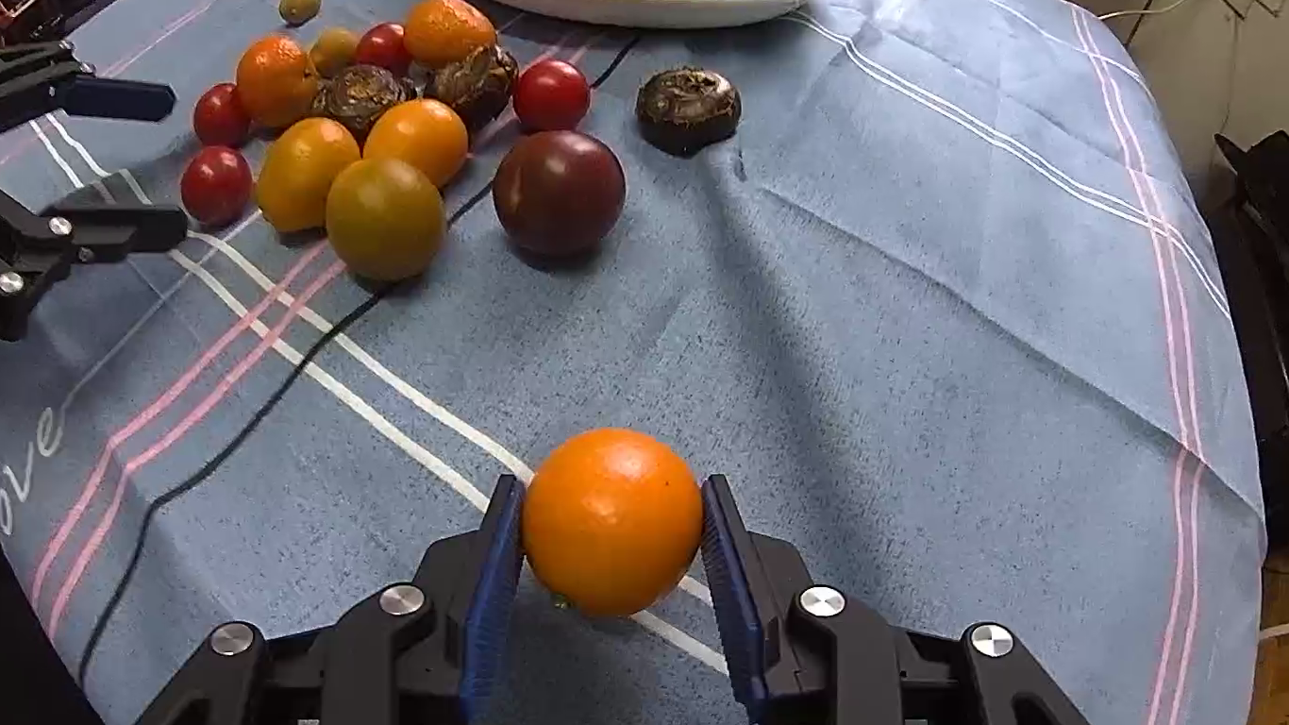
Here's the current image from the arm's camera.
(1) Suppose one were moved onto the camera's line of sight to the other, both keeping their distances. Which of the yellow-green fruit @ <387, 223> or the orange fruit @ <612, 513> would be blocked?
Solution: the yellow-green fruit
(2) Suppose the arm on whichever side of the frame is closer handles the yellow-green fruit @ <387, 223>. Is that the left-side arm?
Solution: yes
(3) Which is nearer to bumping into the bottom border of the picture: the red tomato @ <214, 185> or the orange fruit @ <612, 513>?
Solution: the orange fruit
(4) If the orange fruit @ <612, 513> and the yellow-green fruit @ <387, 223> traded places, would the orange fruit @ <612, 513> then be on the left or right of the yellow-green fruit @ <387, 223> in the photo?
Solution: left
(5) Suppose someone stood far beyond both objects, looking straight back toward the camera. Which would be farther from them, the yellow-green fruit @ <387, 223> or the orange fruit @ <612, 513>?
Solution: the orange fruit
(6) If you rotated this photo by 180 degrees, would the orange fruit @ <612, 513> be the lower of the two, compared with the red tomato @ <214, 185>?
Solution: no
